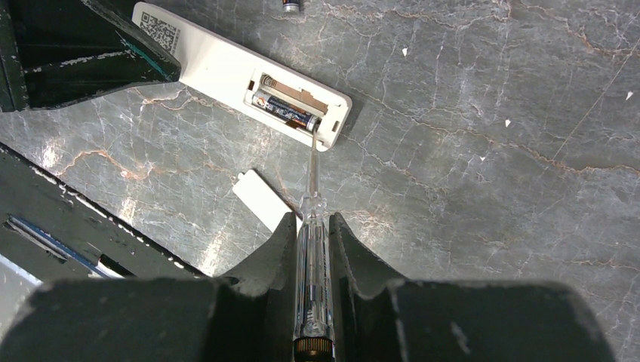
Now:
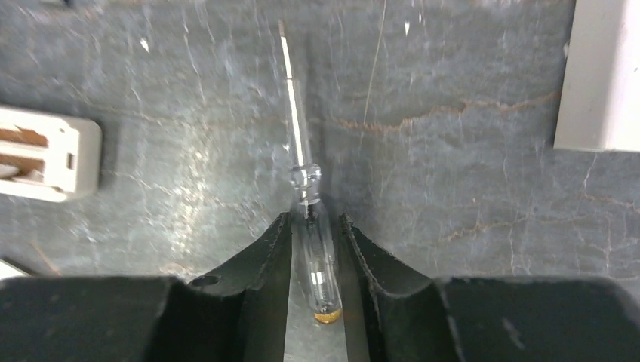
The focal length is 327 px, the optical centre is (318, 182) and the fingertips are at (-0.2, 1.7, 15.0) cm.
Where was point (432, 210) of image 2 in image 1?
[576, 239]
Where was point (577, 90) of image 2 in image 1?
out of view
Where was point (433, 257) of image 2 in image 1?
[560, 271]
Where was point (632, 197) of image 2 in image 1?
out of view
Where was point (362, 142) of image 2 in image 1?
[544, 172]
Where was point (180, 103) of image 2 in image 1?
[414, 102]
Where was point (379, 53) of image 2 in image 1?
[593, 109]
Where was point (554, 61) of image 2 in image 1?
out of view
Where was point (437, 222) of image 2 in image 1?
[576, 248]
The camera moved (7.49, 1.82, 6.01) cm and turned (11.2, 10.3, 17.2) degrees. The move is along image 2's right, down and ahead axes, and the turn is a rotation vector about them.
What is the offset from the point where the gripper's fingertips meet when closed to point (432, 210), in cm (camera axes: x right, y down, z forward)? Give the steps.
In image 1: (576, 239)
Lens distortion: small
Corrected for the turn = (576, 239) rotated by (-11.2, -10.3, -17.2) degrees = (511, 231)
Disparity in x = 511 - 432 = 79 px
Pixels from centre = 511 - 318 = 193 px
Depth = (focal length * move right - pixels from centre * move ahead) / disparity = (327 * 7.49 - 193 * 6.01) / 79 = (2449.23 - 1159.93) / 79 = 1289.3 / 79 = 16.3 cm
Right of the camera = (x - centre x) * depth / focal length = (432 - 318) * 16.3 / 327 = 5.7 cm
Down from the camera = (y - centre y) * depth / focal length = (210 - 182) * 16.3 / 327 = 1.4 cm
Offset = (right, down, depth) - fingertips = (5.7, 1.4, 16.3) - (-0.2, 1.7, 15.0) = (5.9, -0.3, 1.3) cm
Between the fingers? no
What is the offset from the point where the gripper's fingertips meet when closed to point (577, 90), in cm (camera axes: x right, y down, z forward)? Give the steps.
In image 1: out of view, so can't triangulate
Depth: about 13.6 cm
Right of the camera = (x - centre x) * depth / focal length = (577 - 318) * 13.6 / 327 = 10.8 cm
Down from the camera = (y - centre y) * depth / focal length = (90 - 182) * 13.6 / 327 = -3.8 cm
Offset = (right, down, depth) - fingertips = (10.8, -3.8, 13.6) - (-0.2, 1.7, 15.0) = (11.0, -5.5, -1.4) cm
Between the fingers? no
